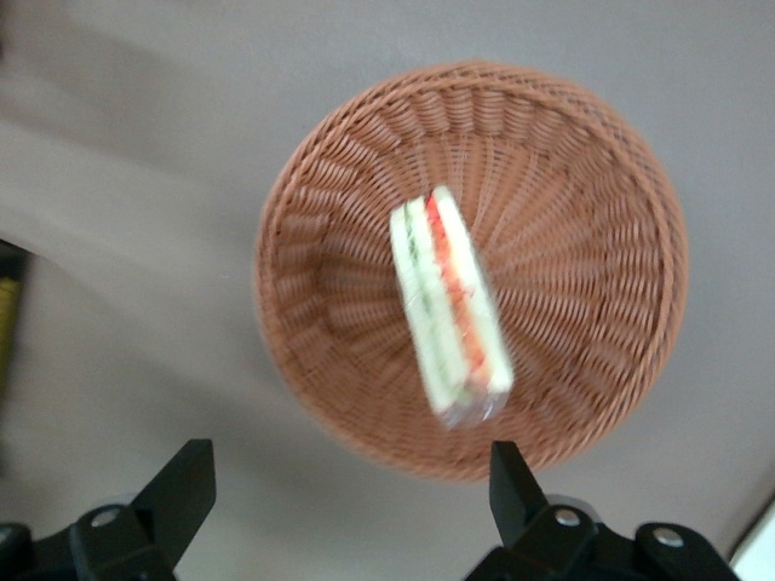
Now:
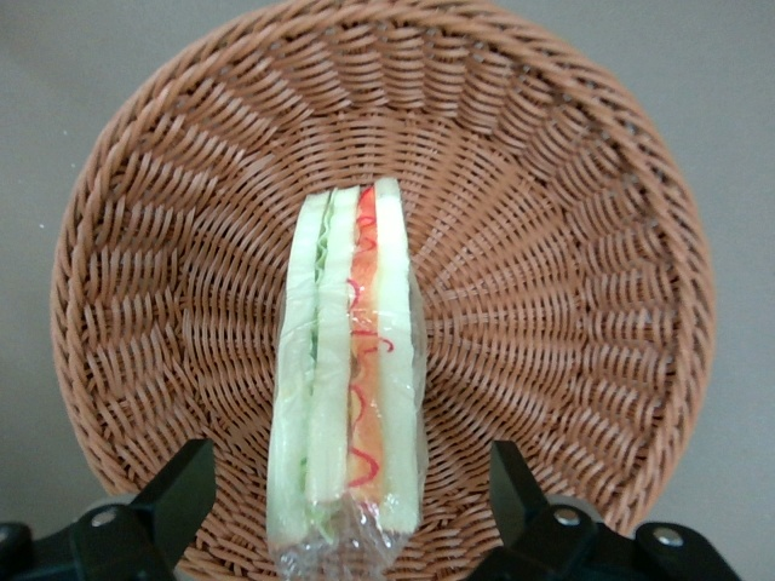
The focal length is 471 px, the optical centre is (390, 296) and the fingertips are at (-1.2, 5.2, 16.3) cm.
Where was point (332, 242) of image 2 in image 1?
[417, 239]
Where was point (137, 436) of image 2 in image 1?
[325, 391]
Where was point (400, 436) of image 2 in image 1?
[489, 342]
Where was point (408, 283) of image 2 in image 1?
[471, 253]
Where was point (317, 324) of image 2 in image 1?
[424, 292]
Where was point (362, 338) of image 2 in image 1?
[453, 294]
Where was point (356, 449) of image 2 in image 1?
[467, 354]
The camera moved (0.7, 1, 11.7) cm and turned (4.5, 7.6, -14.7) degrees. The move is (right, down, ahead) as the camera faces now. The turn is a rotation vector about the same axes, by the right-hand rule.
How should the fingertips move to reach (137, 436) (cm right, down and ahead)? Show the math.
Match in image 1: (325, 391)
Lens distortion: small
Corrected for the turn = (325, 391) rotated by (-4.5, -7.6, 14.7) degrees = (230, 404)
Shift in x = 230 - 137 = 93 px
Pixels from centre = 230 - 390 = -160 px
Depth = (focal length * move right - pixels from centre * move ahead) / shift = (471 * 0.7 - (-160) * 11.7) / 93 = (329.7 - (-1872)) / 93 = 2201.7 / 93 = 23.7 cm
Right of the camera ~ -12.9 cm
Down from the camera ~ 7.1 cm
Offset = (right, down, depth) - fingertips = (-12.9, 7.1, 23.7) - (-1.2, 5.2, 16.3) = (-11.7, 1.9, 7.4) cm
Between the fingers? no
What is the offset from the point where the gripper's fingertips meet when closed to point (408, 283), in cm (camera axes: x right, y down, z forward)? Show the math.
Match in image 1: (471, 253)
Lens distortion: small
Corrected for the turn = (471, 253) rotated by (-4.5, -7.6, 14.7) degrees = (412, 304)
Shift in y = 304 - 283 = 21 px
Pixels from centre = 304 - 296 = 8 px
Depth = (focal length * move down - pixels from centre * move ahead) / shift = (471 * 1 - 8 * 11.7) / 21 = (471 - 93.6) / 21 = 377.4 / 21 = 18.0 cm
Right of the camera = (x - centre x) * depth / focal length = (408 - 390) * 18.0 / 471 = 0.7 cm
Down from the camera = (y - centre y) * depth / focal length = (283 - 296) * 18.0 / 471 = -0.5 cm
Offset = (right, down, depth) - fingertips = (0.7, -0.5, 18.0) - (-1.2, 5.2, 16.3) = (1.9, -5.7, 1.7) cm
Between the fingers? no
